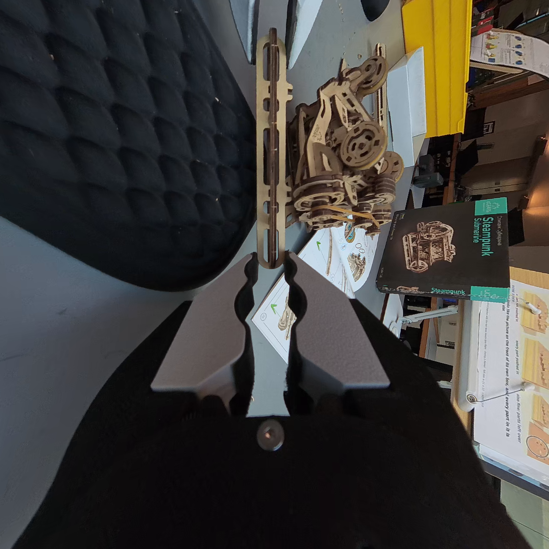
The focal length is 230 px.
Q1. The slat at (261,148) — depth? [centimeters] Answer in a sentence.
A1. In camera coordinates, the slat at (261,148) has a depth of 13.1 cm.

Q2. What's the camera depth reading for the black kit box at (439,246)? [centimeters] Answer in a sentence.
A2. As far as I can tell, the black kit box at (439,246) is 39.0 cm from the camera.

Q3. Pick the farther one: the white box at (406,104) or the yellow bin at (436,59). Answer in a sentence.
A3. In this photo, of the white box at (406,104) and the yellow bin at (436,59), the more distant one is the yellow bin.

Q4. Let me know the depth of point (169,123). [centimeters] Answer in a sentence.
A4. In camera coordinates, point (169,123) has a depth of 10.5 cm.

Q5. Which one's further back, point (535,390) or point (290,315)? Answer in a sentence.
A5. Of point (535,390) and point (290,315), the more remote from the camera is point (535,390).

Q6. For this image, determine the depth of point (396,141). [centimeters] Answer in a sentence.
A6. From the lens, point (396,141) is about 44.7 cm away.

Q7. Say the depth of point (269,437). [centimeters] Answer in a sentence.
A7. Seen from the camera, point (269,437) lies at a depth of 5.3 cm.

